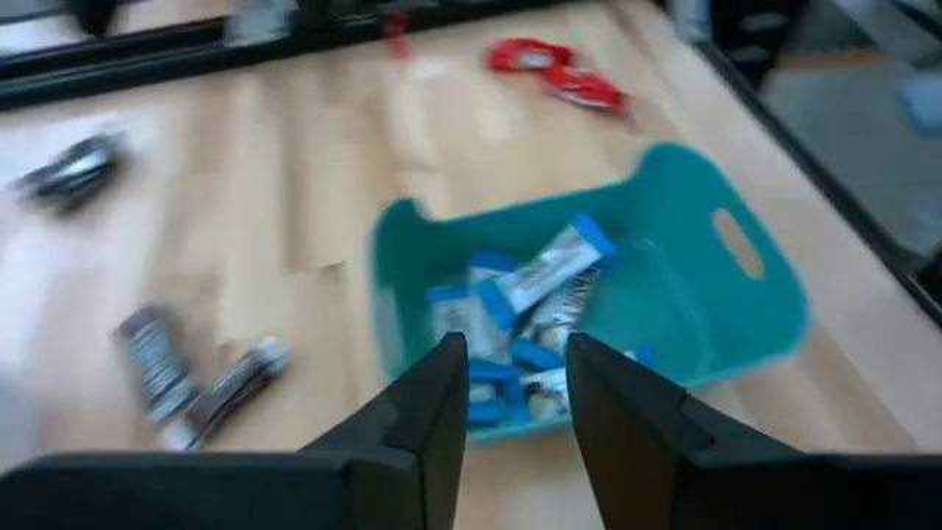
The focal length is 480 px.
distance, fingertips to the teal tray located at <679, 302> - 23 centimeters
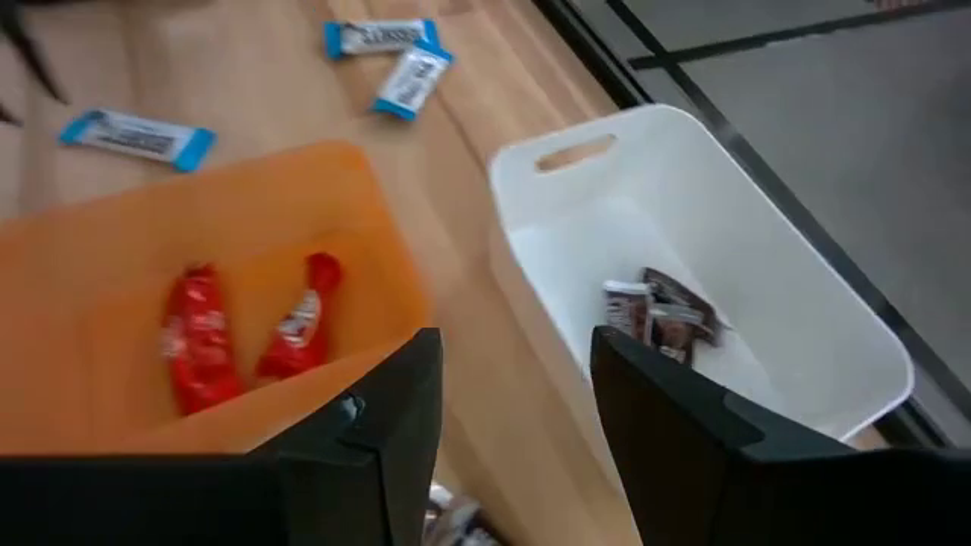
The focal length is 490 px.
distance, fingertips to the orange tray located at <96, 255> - 26 centimeters
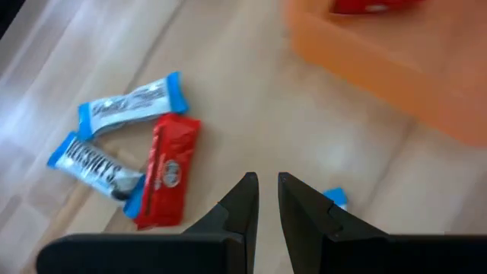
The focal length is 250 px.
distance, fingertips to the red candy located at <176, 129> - 10 centimeters
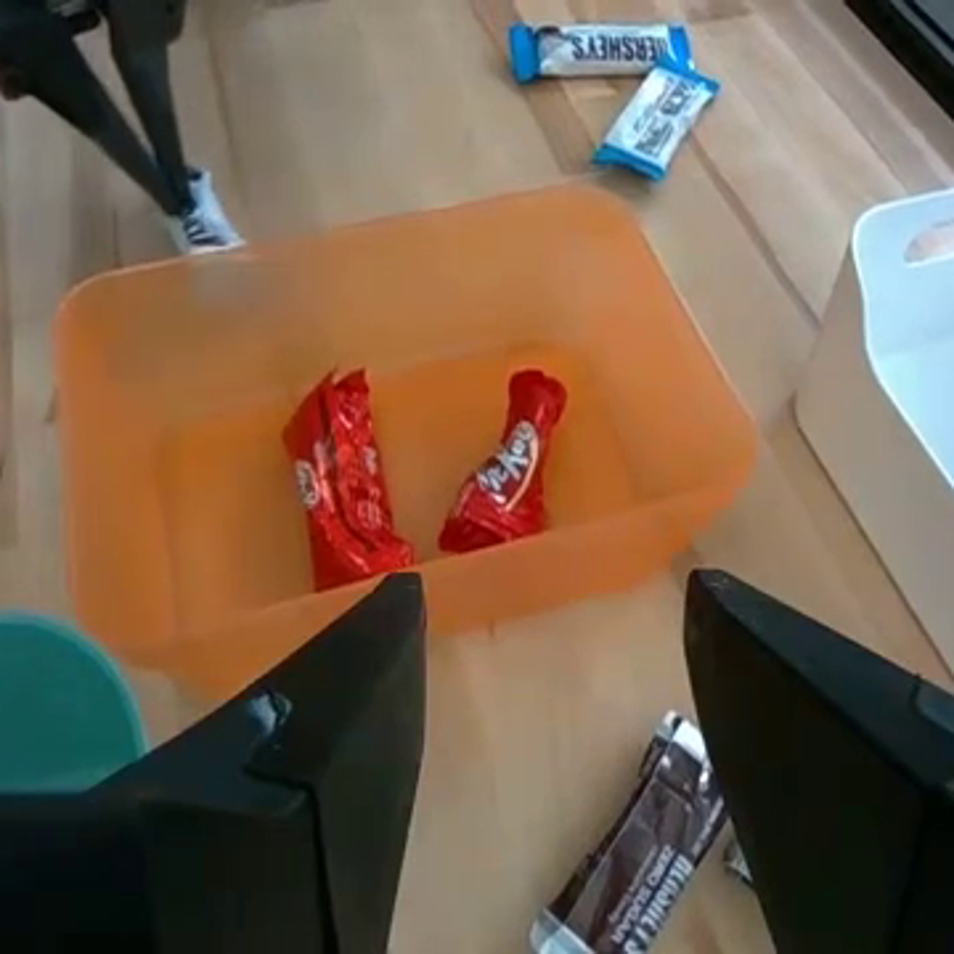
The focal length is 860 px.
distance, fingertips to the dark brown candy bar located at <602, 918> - 15 centimeters
